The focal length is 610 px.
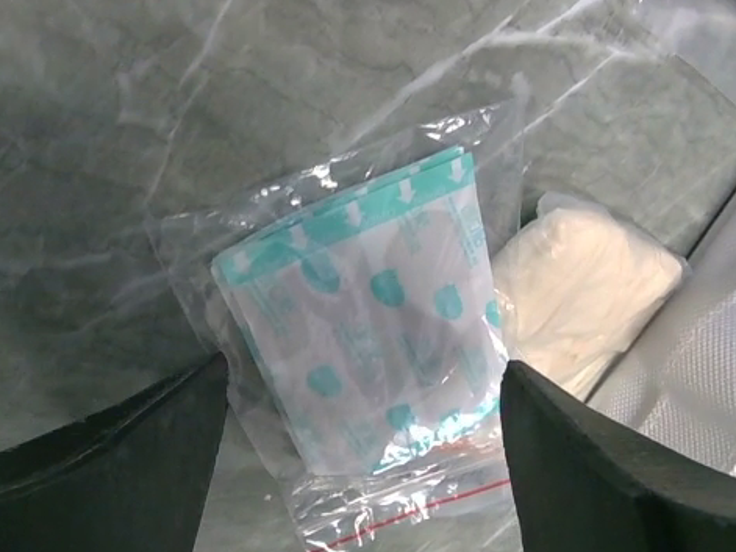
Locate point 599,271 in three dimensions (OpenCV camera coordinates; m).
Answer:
(0.072, -0.001, 0.187)

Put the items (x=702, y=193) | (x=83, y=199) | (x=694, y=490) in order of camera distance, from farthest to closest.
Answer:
(x=702, y=193)
(x=83, y=199)
(x=694, y=490)

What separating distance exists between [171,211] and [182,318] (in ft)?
0.09

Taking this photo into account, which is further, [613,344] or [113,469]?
[613,344]

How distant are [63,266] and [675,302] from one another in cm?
19.9

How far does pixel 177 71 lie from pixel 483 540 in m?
0.23

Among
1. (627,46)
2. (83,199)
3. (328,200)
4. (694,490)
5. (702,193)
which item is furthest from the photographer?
(702,193)

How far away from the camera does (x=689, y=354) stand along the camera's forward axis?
19.9 cm

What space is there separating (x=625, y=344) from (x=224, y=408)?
155 millimetres

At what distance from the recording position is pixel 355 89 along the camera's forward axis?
0.14 metres

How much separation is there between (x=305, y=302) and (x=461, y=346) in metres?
0.05

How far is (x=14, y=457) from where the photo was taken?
0.276 feet

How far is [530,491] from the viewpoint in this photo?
0.371 ft

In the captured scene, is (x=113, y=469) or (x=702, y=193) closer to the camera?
(x=113, y=469)

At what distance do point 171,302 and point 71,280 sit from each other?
0.02m

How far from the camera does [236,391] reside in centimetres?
15.9

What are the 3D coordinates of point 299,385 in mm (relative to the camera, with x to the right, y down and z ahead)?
(-18, 28, 158)

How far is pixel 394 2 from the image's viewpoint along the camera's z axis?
13.0cm

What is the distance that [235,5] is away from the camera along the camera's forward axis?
116 millimetres

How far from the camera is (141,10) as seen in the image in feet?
0.36

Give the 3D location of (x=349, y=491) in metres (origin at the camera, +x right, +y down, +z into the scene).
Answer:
(-0.006, 0.069, 0.194)

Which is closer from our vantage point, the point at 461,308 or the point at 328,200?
the point at 328,200

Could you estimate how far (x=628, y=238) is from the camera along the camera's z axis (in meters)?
0.19
